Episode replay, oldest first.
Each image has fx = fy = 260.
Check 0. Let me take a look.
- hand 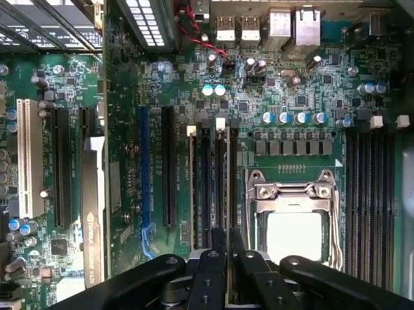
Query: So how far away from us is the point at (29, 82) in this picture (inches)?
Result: approx. 8 inches
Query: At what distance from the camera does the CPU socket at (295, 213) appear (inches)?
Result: approx. 8 inches
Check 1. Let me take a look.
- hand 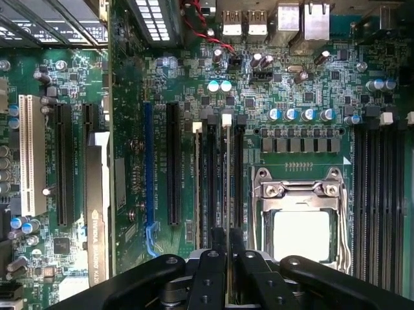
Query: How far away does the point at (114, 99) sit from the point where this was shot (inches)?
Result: approx. 5 inches
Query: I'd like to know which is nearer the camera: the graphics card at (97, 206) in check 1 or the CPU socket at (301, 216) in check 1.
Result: the graphics card
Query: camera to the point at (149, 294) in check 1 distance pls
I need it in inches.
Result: approx. 4 inches
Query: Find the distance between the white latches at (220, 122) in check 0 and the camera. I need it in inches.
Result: approx. 7 inches
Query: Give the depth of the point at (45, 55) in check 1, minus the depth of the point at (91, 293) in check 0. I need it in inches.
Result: 4 inches
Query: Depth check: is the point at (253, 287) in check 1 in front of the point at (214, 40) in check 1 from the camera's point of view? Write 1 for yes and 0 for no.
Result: 1
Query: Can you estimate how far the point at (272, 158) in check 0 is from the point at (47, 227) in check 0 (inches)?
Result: approx. 7 inches
